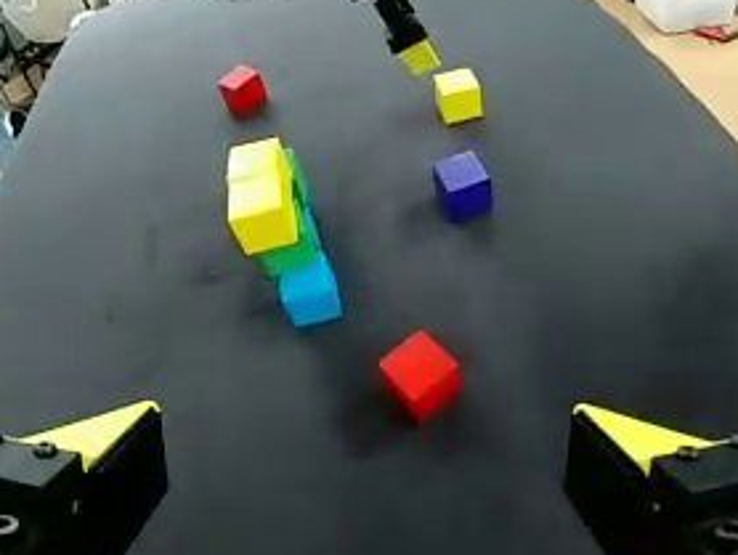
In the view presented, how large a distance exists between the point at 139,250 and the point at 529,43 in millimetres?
396

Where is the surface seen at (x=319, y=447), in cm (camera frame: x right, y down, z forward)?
(-2.6, 9.4, 29.7)

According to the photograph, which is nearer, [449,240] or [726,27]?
[449,240]

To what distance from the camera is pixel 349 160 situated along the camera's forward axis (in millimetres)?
430

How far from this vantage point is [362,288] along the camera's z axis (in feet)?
1.169

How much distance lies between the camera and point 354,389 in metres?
0.315

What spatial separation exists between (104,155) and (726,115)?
1653mm

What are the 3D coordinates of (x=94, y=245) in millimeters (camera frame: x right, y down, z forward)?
(-230, -22, 429)

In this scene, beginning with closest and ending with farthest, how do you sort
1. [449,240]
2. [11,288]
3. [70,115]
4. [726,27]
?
[449,240] → [11,288] → [70,115] → [726,27]

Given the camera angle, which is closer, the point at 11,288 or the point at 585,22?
the point at 11,288

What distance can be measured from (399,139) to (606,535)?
1.240ft

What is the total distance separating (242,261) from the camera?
1.273 feet

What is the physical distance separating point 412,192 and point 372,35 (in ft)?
0.779

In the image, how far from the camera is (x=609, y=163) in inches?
14.88

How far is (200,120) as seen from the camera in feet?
1.656

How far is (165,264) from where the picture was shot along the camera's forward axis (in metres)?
0.400

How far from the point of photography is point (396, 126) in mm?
445

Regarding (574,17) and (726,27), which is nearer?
(574,17)

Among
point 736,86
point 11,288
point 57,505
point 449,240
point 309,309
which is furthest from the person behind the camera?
point 736,86

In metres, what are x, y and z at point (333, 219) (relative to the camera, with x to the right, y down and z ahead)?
(-0.025, -0.041, 0.396)

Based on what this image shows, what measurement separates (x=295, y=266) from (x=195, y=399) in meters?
0.104

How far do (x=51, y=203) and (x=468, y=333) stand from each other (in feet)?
1.338

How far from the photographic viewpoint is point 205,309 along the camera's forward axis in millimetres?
369
